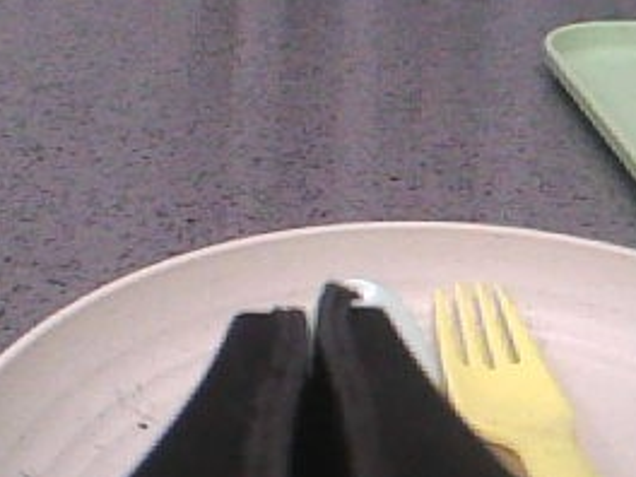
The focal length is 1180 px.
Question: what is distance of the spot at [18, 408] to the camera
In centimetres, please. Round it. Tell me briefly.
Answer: Around 24 cm.

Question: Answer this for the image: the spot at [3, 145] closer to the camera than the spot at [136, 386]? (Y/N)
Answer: N

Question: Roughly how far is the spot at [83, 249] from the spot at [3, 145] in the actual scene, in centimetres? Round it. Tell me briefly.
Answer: Around 8 cm.

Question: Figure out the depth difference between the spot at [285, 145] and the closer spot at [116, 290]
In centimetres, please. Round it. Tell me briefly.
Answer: By about 15 cm.

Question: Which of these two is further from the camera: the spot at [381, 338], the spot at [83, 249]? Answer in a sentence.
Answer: The spot at [83, 249] is further away.

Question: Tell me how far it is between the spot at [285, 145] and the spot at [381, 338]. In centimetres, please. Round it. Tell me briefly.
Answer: roughly 31 cm

